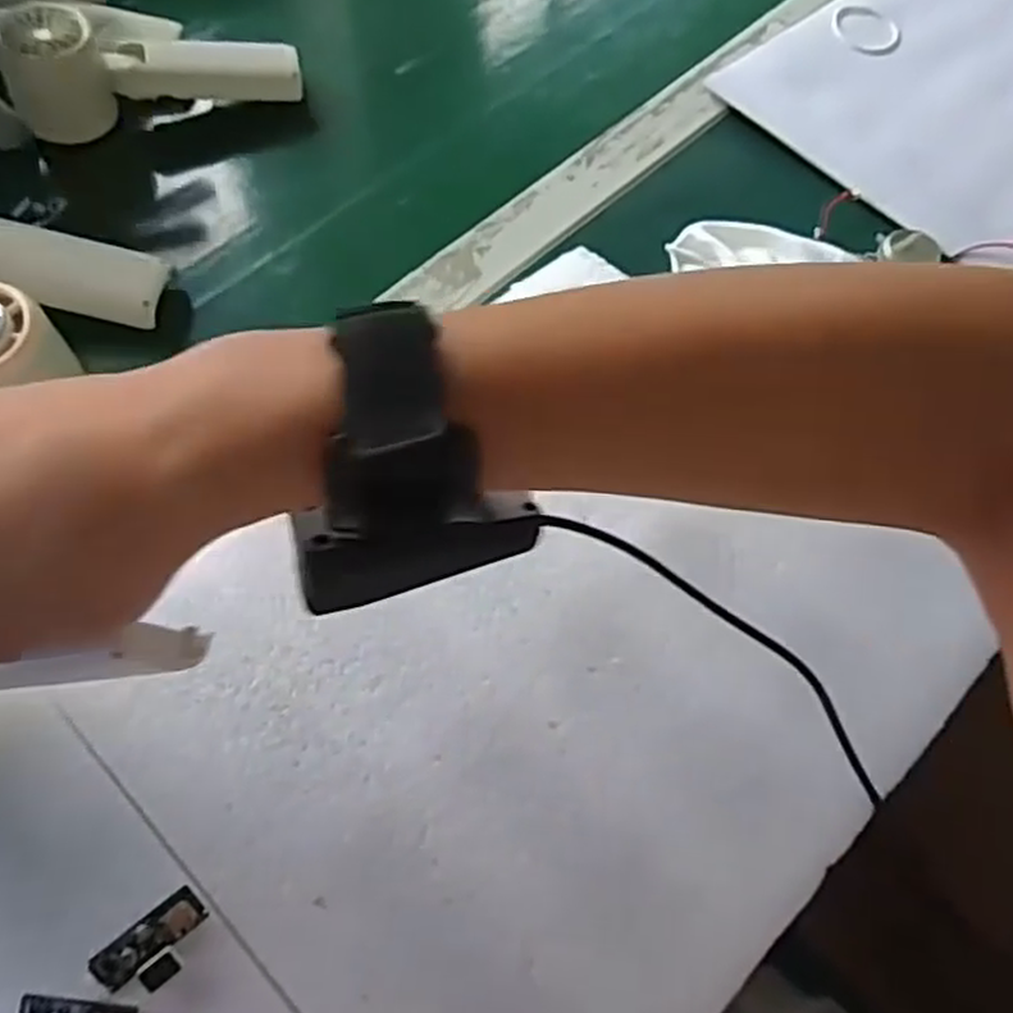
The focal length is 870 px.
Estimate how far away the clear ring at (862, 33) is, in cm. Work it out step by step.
Opposite edges: (833, 14), (898, 47)
Real span ≈ 4.9 cm
Apparent span = √((898 - 833)² + (47 - 14)²) = 73 px
Depth = focal length × real span / apparent span = 870 × 4.9 / 73 = 58.4 cm
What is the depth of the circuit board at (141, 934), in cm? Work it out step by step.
Opposite edges: (97, 981), (201, 900)
Real span ≈ 4.5 cm
Apparent span = √((201 - 97)² + (981 - 900)²) = 132 px
Depth = focal length × real span / apparent span = 870 × 4.5 / 132 = 29.7 cm
